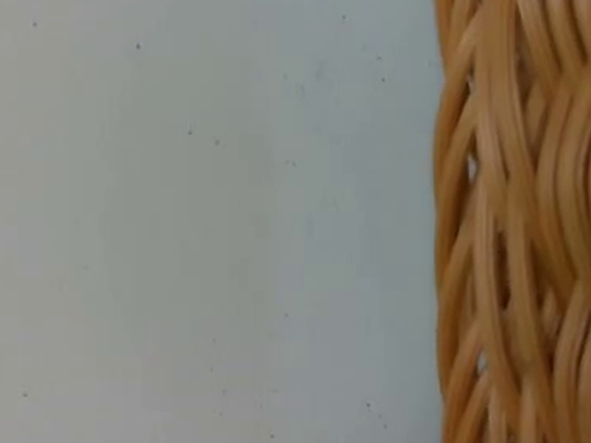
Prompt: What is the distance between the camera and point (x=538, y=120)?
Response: 121 millimetres

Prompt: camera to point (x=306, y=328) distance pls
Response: 257 millimetres

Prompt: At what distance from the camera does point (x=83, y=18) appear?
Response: 224 millimetres

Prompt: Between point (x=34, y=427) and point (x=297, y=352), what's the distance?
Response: 71 millimetres

